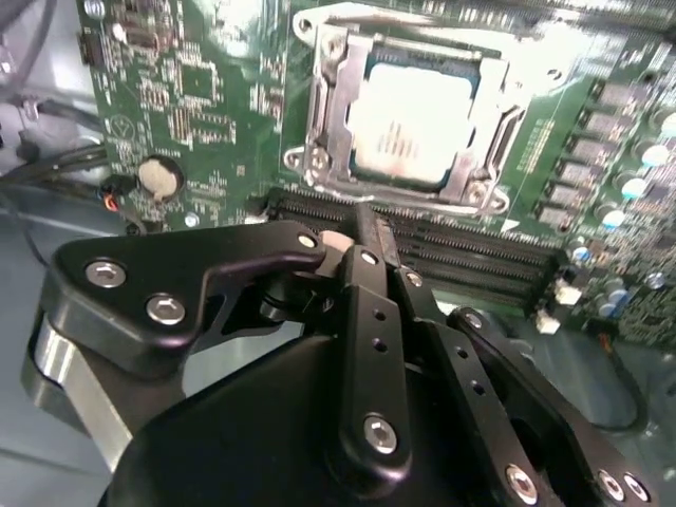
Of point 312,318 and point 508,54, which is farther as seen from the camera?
point 508,54

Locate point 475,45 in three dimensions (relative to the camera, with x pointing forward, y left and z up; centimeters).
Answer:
(15.0, -5.1, 7.5)

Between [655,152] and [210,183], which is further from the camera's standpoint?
[210,183]

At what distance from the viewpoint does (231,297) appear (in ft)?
0.311

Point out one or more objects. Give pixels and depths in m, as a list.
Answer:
- cpu [417, 121]: 0.166 m

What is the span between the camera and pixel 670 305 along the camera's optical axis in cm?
20.3

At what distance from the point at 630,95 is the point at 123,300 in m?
0.173

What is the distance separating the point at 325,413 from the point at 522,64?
14.4 centimetres

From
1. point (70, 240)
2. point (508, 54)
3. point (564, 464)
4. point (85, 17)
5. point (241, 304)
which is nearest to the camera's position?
point (564, 464)

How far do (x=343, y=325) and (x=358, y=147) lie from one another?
10.8cm

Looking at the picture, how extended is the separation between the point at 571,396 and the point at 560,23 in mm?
156

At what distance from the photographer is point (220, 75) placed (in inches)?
6.96

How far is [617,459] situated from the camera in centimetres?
8.5

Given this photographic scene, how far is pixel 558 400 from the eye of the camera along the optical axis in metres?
0.097

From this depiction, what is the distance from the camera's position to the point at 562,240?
0.632ft

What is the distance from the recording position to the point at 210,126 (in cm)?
19.1

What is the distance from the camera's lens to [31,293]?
0.643 ft

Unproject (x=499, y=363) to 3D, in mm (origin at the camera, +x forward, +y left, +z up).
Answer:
(105, -41, -29)
